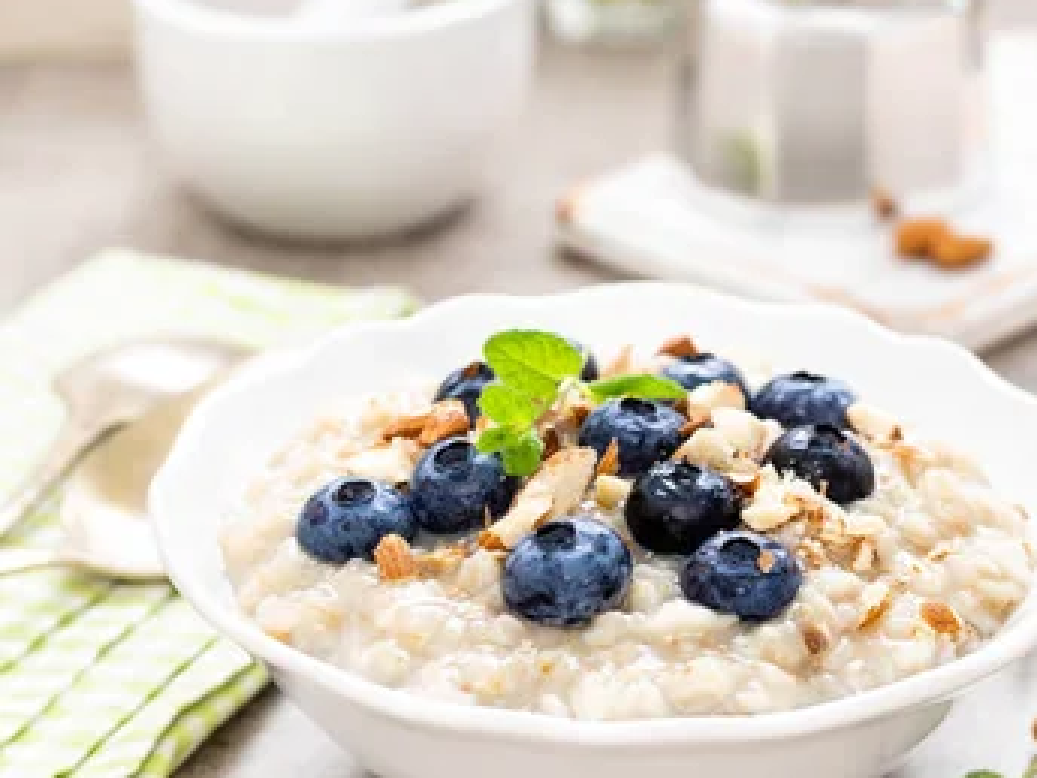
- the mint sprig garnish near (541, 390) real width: 0.039 metres
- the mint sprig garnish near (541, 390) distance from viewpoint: 0.728 metres
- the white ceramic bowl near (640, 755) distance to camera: 0.663 metres
